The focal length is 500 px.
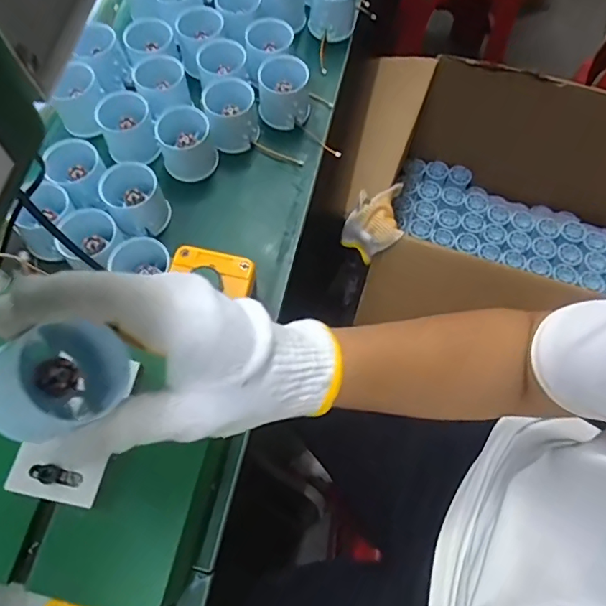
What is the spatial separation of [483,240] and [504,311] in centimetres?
84.1

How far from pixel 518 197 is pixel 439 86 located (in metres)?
0.432

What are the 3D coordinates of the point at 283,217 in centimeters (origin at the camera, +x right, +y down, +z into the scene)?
(-2.0, -8.5, 49.7)

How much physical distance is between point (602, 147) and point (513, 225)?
0.243 m

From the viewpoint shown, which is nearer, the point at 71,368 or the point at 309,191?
the point at 71,368

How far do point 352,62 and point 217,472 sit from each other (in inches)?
35.29

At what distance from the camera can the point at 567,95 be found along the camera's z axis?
100.4 cm

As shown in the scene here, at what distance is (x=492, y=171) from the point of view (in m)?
1.285

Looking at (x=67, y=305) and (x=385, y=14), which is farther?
(x=385, y=14)

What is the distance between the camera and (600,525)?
327 millimetres

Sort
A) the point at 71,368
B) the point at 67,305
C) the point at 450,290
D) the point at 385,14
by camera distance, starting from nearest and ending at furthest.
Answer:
the point at 67,305
the point at 71,368
the point at 450,290
the point at 385,14

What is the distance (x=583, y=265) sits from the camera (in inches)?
45.42

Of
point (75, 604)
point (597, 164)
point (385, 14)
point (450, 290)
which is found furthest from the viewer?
point (385, 14)

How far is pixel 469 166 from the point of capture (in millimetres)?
1294

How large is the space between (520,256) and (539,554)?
0.922 meters

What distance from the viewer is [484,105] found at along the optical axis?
3.612ft

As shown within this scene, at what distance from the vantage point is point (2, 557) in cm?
32.0

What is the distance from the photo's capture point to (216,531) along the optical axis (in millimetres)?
386

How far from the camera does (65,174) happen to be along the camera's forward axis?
0.474 m

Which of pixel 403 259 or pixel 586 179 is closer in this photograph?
pixel 403 259

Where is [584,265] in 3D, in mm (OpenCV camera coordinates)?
(654, -87, 1153)

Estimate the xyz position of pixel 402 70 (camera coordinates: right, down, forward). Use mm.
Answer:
(203, -475, 1013)

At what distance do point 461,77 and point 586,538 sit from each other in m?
0.961
